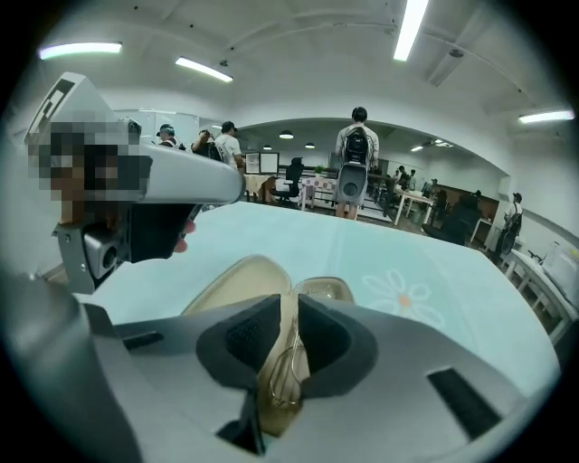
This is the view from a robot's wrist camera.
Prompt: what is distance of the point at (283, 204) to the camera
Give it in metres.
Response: 3.16

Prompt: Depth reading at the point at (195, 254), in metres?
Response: 0.26

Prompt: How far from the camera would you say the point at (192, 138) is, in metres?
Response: 2.60

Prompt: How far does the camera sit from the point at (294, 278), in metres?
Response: 0.22

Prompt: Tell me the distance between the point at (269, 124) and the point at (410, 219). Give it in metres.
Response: 4.58

